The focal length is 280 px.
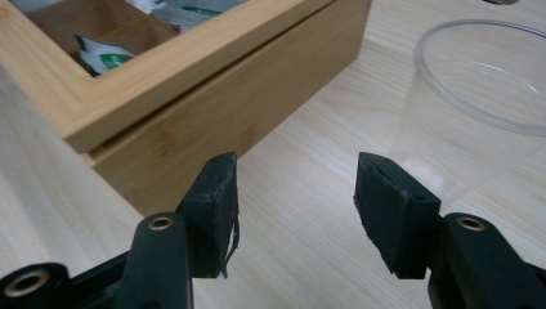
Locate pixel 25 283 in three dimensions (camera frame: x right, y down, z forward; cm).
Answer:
(-4.5, 2.3, 5.0)

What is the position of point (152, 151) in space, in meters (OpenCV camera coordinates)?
(-0.059, -0.001, 0.137)

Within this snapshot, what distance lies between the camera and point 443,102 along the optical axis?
10.9 centimetres

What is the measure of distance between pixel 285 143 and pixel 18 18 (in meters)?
0.171

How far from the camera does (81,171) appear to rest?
203 mm

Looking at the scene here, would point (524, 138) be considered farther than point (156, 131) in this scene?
No

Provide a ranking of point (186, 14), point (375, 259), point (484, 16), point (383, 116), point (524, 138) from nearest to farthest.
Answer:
point (524, 138)
point (375, 259)
point (186, 14)
point (383, 116)
point (484, 16)

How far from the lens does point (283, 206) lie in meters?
0.183

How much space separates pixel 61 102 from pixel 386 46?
0.273 metres

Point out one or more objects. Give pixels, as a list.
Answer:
- clear cup [478,97]

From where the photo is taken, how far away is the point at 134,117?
0.118 meters

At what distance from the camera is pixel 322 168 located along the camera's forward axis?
198mm

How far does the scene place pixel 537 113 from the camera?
0.124 meters

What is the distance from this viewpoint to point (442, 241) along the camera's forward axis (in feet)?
0.221

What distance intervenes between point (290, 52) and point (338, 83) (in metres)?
0.085

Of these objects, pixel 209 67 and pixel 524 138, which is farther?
pixel 209 67

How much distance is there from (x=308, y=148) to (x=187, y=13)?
0.407 feet

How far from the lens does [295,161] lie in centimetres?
20.2
